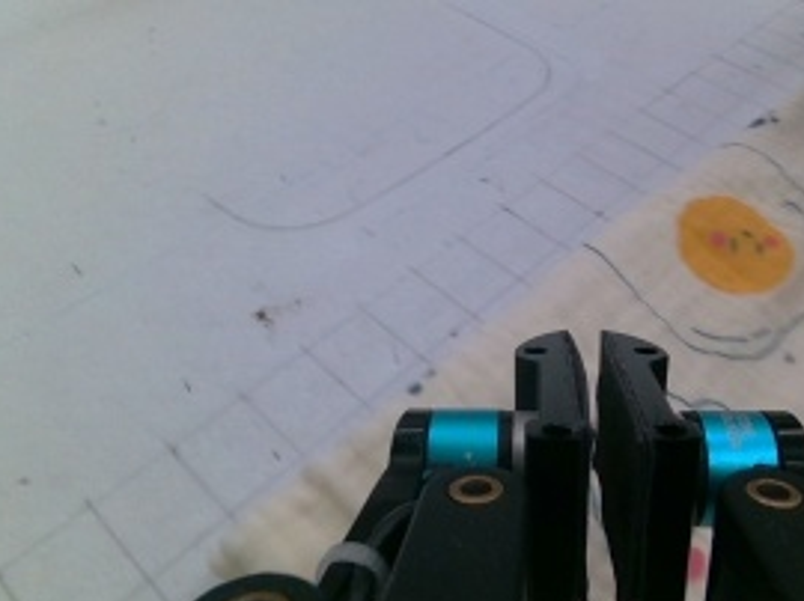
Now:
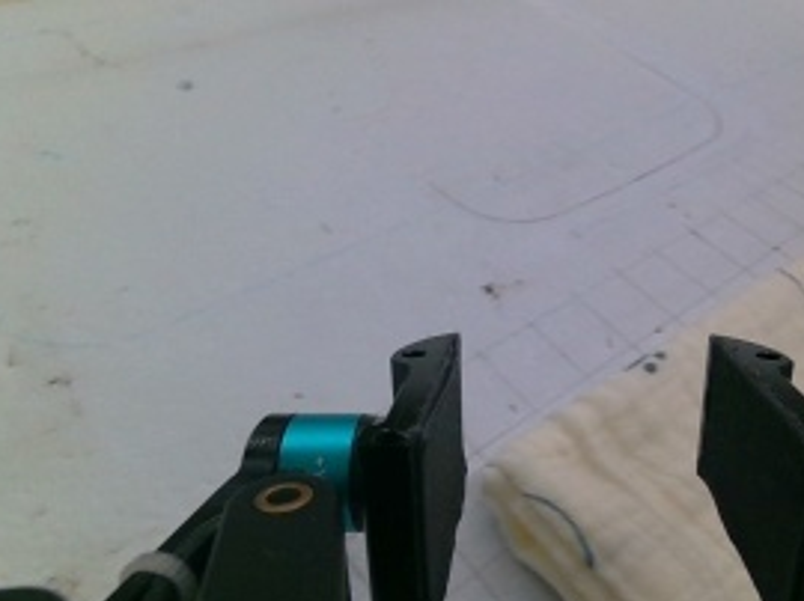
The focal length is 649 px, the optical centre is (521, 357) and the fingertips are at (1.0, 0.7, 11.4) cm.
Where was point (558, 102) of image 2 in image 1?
[364, 75]
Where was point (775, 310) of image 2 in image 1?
[574, 290]
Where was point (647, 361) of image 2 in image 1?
[420, 379]
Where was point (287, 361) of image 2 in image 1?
[16, 441]
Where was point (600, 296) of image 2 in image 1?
[390, 302]
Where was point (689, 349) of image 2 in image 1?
[469, 358]
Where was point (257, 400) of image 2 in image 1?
out of view
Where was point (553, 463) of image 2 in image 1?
[297, 525]
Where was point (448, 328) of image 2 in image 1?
[209, 371]
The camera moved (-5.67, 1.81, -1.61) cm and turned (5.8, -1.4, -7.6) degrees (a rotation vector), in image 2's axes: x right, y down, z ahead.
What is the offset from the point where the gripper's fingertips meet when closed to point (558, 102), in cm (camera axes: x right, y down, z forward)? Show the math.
Same point in image 1: (364, 75)
Lens distortion: small
Corrected for the turn = (364, 75) rotated by (-5.8, 1.4, 7.6) degrees = (419, 135)
Disparity in x = 419 - 558 = -139 px
Pixels from centre = 419 - 521 = -102 px
Depth = (focal length * move right - pixels from centre * move ahead) / disparity = (649 * (-5.67) - (-102) * (-1.61)) / (-139) = (-3679.83 - 164.22) / (-139) = -3844.05 / (-139) = 27.7 cm
Right of the camera = (x - centre x) * depth / focal length = (558 - 521) * 27.7 / 649 = 1.6 cm
Down from the camera = (y - centre y) * depth / focal length = (102 - 357) * 27.7 / 649 = -10.9 cm
Offset = (right, down, depth) - fingertips = (1.6, -10.9, 27.7) - (1.0, 0.7, 11.4) = (0.6, -11.6, 16.3) cm
Between the fingers? no
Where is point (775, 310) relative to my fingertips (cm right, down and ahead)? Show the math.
Same point in image 1: (574, 290)
Lens distortion: small
Corrected for the turn = (574, 290) rotated by (-5.8, 1.4, 7.6) degrees = (594, 364)
Disparity in x = 594 - 775 = -181 px
Pixels from centre = 594 - 521 = 73 px
Depth = (focal length * move right - pixels from centre * move ahead) / disparity = (649 * (-5.67) - 73 * (-1.61)) / (-181) = (-3679.83 - (-117.53)) / (-181) = -3562.3 / (-181) = 19.7 cm
Right of the camera = (x - centre x) * depth / focal length = (775 - 521) * 19.7 / 649 = 7.7 cm
Down from the camera = (y - centre y) * depth / focal length = (310 - 357) * 19.7 / 649 = -1.4 cm
Offset = (right, down, depth) - fingertips = (7.7, -1.4, 19.7) - (1.0, 0.7, 11.4) = (6.7, -2.1, 8.3) cm
Between the fingers? no
